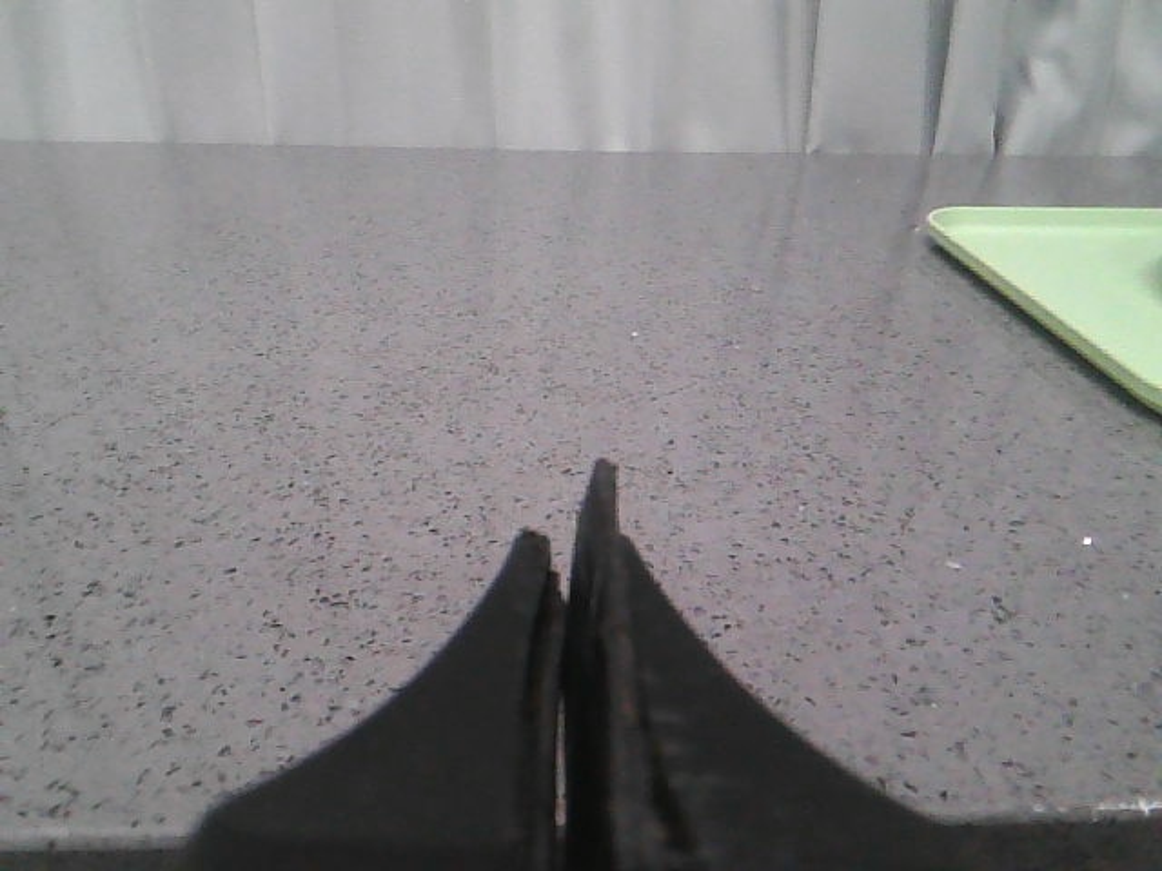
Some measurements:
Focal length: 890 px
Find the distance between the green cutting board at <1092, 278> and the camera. Approximately 46.2 cm.
